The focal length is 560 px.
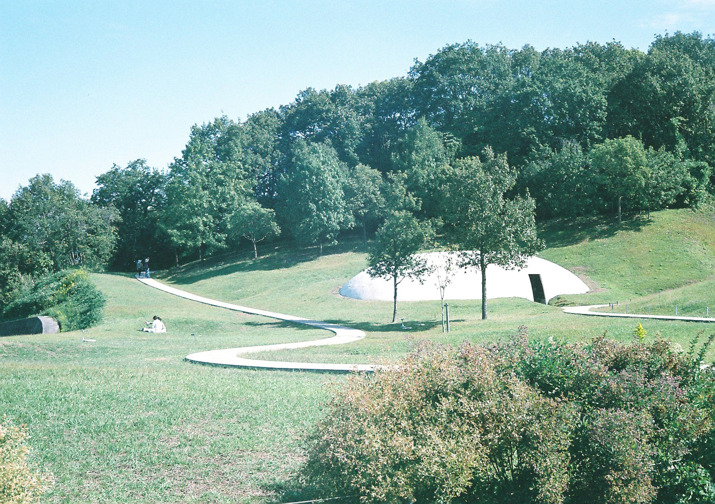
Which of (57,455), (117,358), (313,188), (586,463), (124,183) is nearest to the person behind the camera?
(586,463)

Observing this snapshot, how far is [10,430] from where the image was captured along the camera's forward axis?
16.0ft

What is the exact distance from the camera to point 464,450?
201 inches

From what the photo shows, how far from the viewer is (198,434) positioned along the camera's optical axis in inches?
293

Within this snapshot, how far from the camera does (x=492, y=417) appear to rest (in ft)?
17.6

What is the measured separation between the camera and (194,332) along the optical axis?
85.1 ft

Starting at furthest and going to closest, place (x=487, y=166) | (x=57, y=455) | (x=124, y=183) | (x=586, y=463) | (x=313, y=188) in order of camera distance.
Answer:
1. (x=124, y=183)
2. (x=313, y=188)
3. (x=487, y=166)
4. (x=57, y=455)
5. (x=586, y=463)

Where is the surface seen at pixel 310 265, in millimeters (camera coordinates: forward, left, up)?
(52531, 4410, -1271)

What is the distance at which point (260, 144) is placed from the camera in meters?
68.2

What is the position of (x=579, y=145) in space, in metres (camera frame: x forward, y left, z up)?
(50.28, -20.00, 9.59)

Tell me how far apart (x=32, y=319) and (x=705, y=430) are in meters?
25.0

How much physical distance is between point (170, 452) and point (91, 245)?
5078 cm

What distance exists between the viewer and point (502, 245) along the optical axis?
86.1ft

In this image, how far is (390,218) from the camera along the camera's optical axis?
93.4 feet

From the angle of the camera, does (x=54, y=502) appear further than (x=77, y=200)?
No

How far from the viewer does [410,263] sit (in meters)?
28.2

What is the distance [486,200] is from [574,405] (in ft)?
70.5

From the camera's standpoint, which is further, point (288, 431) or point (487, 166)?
point (487, 166)

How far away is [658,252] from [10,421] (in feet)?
144

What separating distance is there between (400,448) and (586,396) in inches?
85.4

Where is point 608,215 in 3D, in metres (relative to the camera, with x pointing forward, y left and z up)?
(50.84, -22.89, 3.30)

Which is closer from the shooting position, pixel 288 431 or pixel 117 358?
pixel 288 431

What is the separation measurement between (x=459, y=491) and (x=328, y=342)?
15.4 meters
